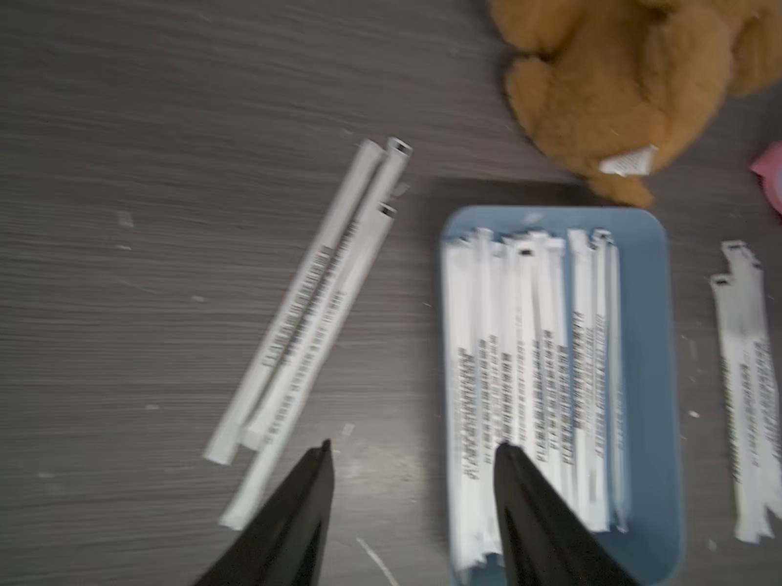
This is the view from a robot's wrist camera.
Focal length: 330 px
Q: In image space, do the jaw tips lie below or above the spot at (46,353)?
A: Below
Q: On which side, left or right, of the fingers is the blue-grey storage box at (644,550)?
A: Right
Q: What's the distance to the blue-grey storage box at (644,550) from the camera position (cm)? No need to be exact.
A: 25 cm
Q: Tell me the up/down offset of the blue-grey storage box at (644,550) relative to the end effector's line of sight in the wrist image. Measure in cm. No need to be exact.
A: 20 cm down
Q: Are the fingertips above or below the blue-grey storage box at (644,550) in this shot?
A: Above
